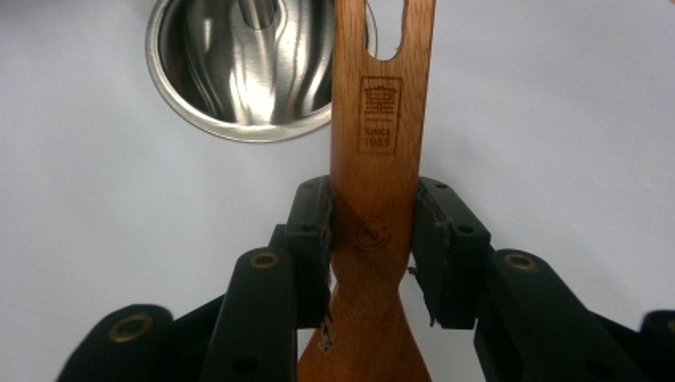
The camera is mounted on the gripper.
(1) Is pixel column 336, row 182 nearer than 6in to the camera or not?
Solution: yes
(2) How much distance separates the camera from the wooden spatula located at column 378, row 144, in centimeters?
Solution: 8.3cm
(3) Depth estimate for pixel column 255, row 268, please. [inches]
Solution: 2.6in
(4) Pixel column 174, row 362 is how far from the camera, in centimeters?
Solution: 5.7cm
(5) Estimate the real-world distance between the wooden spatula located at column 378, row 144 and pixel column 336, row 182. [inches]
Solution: 0.6in
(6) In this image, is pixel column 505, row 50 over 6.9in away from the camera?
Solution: yes
